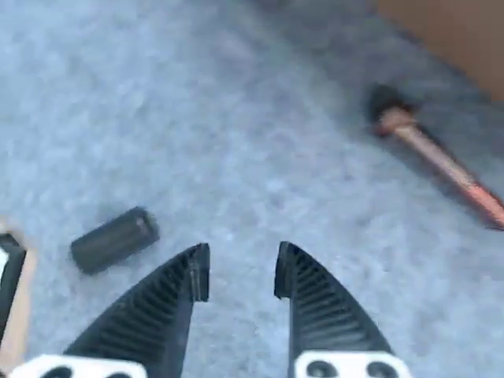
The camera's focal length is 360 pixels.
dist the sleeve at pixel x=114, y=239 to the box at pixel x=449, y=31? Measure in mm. 154 millimetres.
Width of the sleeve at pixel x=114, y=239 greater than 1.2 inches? No.
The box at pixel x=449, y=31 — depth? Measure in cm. 13.6 centimetres.
